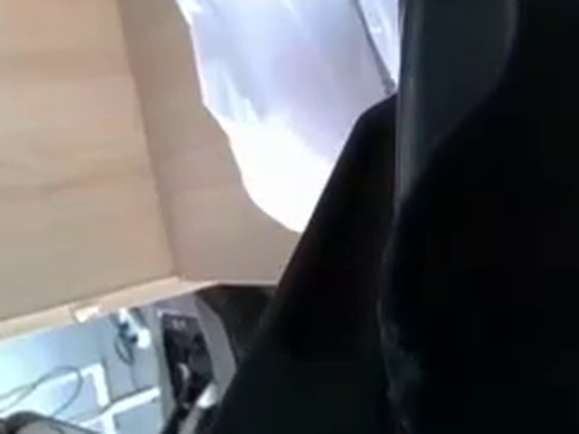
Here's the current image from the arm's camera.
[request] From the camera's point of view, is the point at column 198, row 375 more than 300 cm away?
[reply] Nope.
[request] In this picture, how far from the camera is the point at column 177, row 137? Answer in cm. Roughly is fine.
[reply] Approximately 83 cm.
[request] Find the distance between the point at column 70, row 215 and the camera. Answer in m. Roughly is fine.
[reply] Approximately 0.85 m.
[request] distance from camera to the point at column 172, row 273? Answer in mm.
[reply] Approximately 902 mm.
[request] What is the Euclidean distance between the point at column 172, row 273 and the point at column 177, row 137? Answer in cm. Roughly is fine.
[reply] Approximately 16 cm.
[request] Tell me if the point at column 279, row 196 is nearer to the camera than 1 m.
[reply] Yep.
